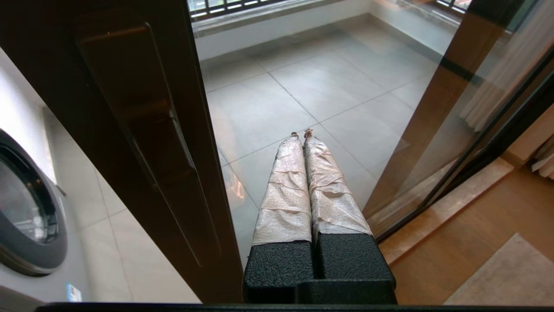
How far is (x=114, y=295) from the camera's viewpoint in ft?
3.386

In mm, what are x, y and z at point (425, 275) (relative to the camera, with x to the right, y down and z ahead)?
(649, 505, 1222)

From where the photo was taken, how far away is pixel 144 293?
104.4cm

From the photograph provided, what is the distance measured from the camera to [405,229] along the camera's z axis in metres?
1.359

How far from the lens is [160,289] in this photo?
1060mm

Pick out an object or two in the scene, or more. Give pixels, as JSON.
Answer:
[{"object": "washing machine", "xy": [30, 208]}]

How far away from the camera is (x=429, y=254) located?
127.9 cm

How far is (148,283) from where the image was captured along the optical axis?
1067mm

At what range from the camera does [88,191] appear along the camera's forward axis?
125.3 cm

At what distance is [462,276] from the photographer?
1.218 meters
